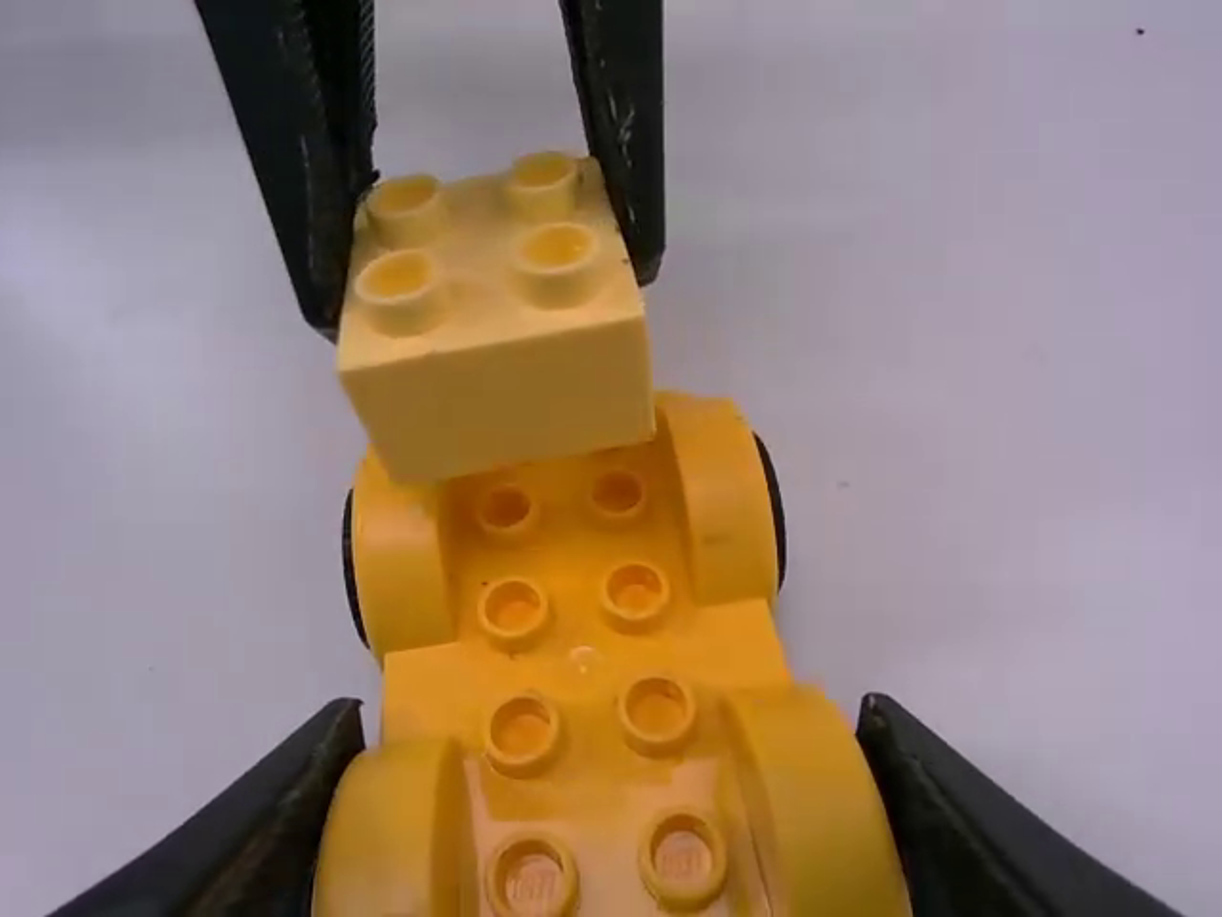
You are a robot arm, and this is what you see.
**To grasp the square yellow plastic block at (x=508, y=390), what opening width is needed, in centimeters? Reply in plain English.**
The real-world width of the square yellow plastic block at (x=508, y=390) is close to 3.2 centimeters.

**Tell me the distance from the camera to the square yellow plastic block at (x=508, y=390). In centimeters, please. Reply in plain English.**
From the lens, the square yellow plastic block at (x=508, y=390) is about 8.2 centimeters away.

**In this picture, how far from the camera is the wheeled yellow plastic chassis at (x=579, y=639), in centimeters? Reply in plain English.**
Looking through the camera, the wheeled yellow plastic chassis at (x=579, y=639) is about 9.5 centimeters away.

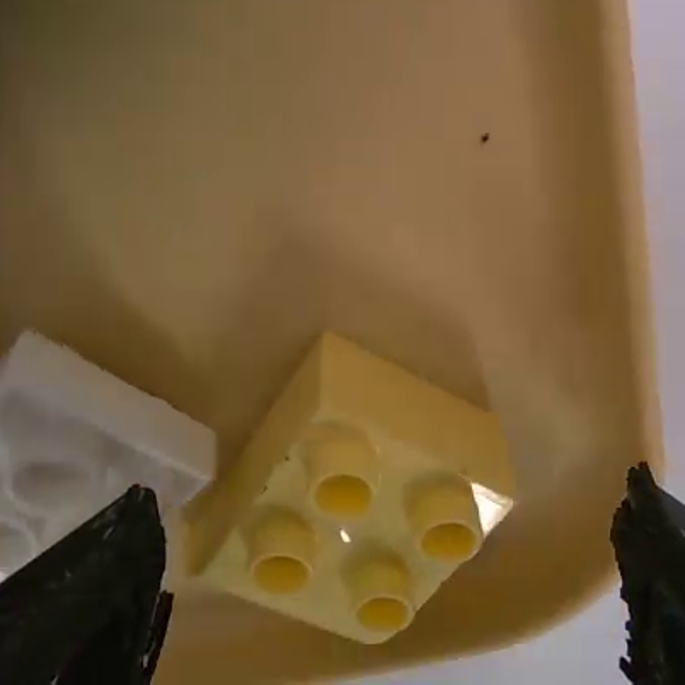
**To grasp the small yellow block at (x=391, y=496), what opening width is needed, in centimeters? Reply in plain English.**
The real-world width of the small yellow block at (x=391, y=496) is close to 3.6 centimeters.

**Tell me the distance from the camera to the small yellow block at (x=391, y=496). In centimeters, please. Reply in plain English.**
From the lens, the small yellow block at (x=391, y=496) is about 9.3 centimeters away.

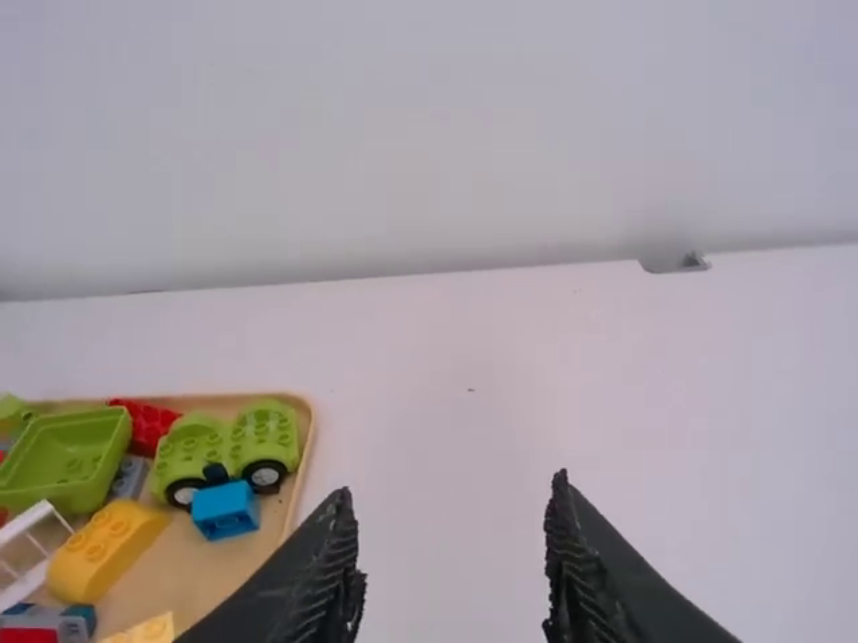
**To grasp the smaller yellow block at (x=103, y=548), what opening width is needed, in centimeters? Reply in plain English.**
The real-world width of the smaller yellow block at (x=103, y=548) is close to 3.5 centimeters.

**Tell me the distance from the camera to the smaller yellow block at (x=103, y=548). In centimeters, please. Reply in plain English.**
From the lens, the smaller yellow block at (x=103, y=548) is about 29.9 centimeters away.

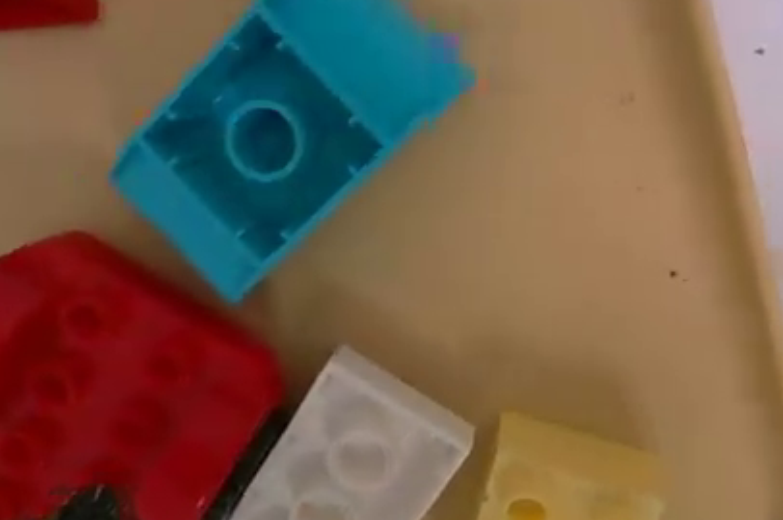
**To grasp the blue brick at (x=296, y=114), what opening width is needed, in centimeters? Reply in plain English.**
The real-world width of the blue brick at (x=296, y=114) is close to 3.2 centimeters.

**Tell me the distance from the camera to the red wheeled block at (x=76, y=386). In centimeters, please. Reply in plain English.**
From the lens, the red wheeled block at (x=76, y=386) is about 13.9 centimeters away.

